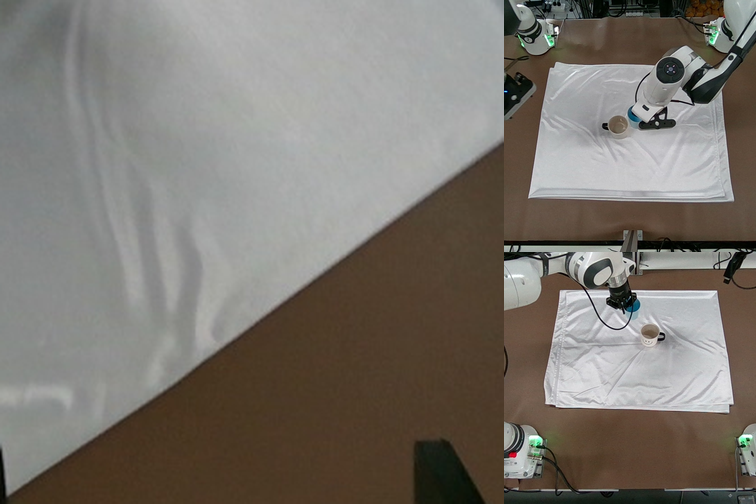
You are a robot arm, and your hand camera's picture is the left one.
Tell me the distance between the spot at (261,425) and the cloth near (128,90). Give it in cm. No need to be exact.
Looks like 29 cm.
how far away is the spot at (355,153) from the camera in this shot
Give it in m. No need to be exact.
About 0.52 m.
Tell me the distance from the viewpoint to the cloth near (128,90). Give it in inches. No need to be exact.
The depth is 20 in.
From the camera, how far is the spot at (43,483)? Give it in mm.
It's roughly 595 mm from the lens.
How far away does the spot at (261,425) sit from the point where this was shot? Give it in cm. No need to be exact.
The depth is 58 cm.
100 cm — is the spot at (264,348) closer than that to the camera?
Yes.
